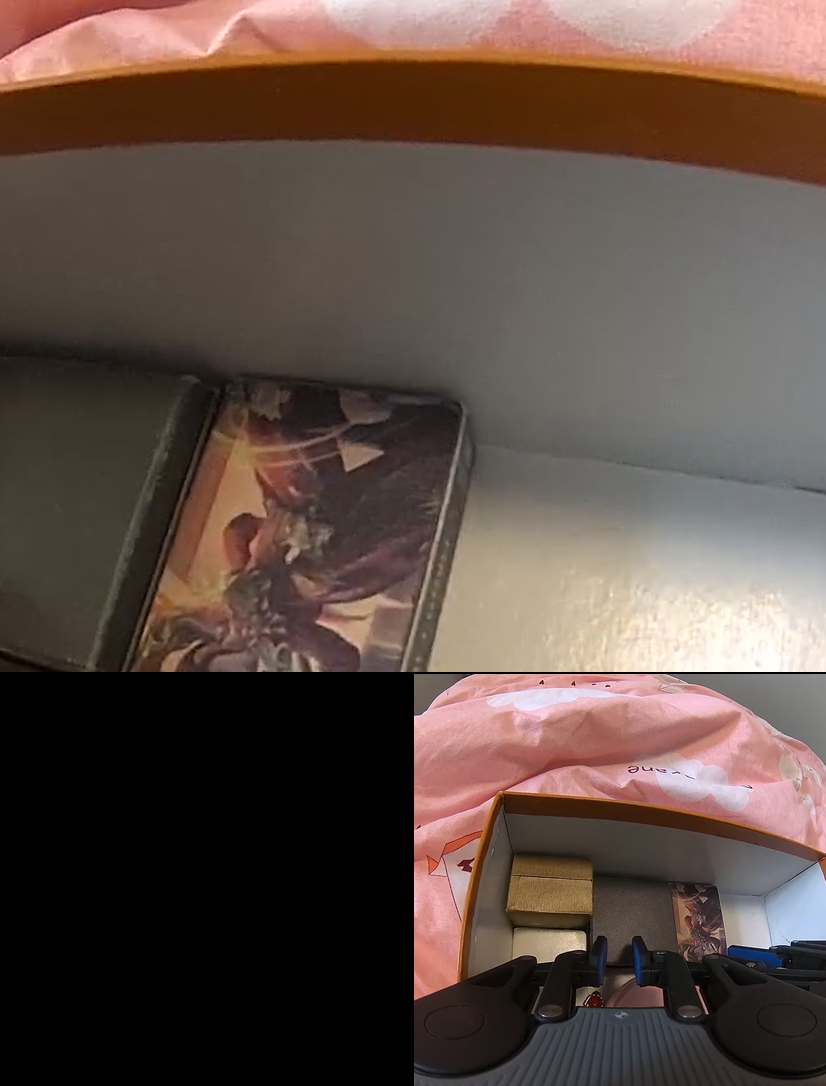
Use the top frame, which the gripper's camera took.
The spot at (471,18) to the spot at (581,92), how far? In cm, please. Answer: 12.3 centimetres.
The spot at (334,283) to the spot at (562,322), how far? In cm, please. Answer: 4.2 centimetres.
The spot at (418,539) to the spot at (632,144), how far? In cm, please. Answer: 9.4 centimetres.
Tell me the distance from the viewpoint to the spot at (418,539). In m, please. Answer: 0.176 metres.
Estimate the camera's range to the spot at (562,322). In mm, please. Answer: 157 millimetres.
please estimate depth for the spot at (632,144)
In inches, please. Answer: 4.6 inches.
